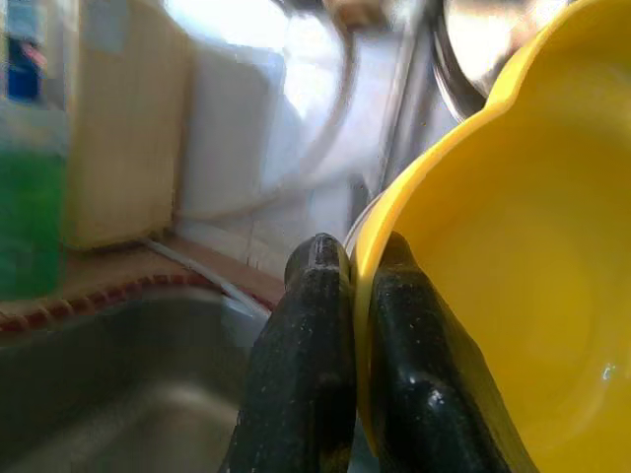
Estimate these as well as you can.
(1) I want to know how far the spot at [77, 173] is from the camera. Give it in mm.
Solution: Approx. 388 millimeters
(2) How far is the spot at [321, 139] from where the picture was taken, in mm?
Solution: Approx. 456 millimeters
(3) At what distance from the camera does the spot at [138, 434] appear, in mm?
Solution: Approx. 422 millimeters
